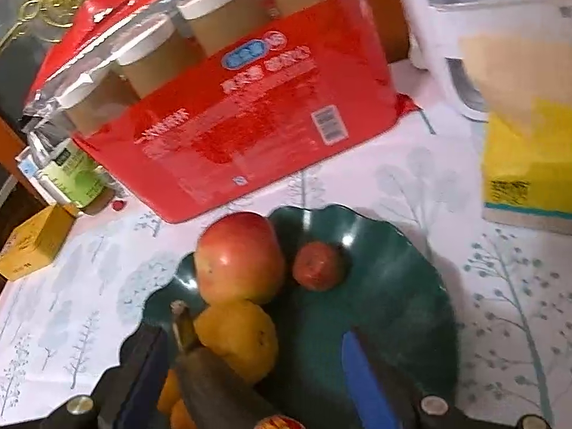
The real-world width of the dark reddish fruit at 318,262 is close to 3 cm.
The camera is separated from the dark green plate by 21 cm.
Measured point to point, the dark reddish fruit at 318,262 and the dark green plate at 391,295 are 5 cm apart.
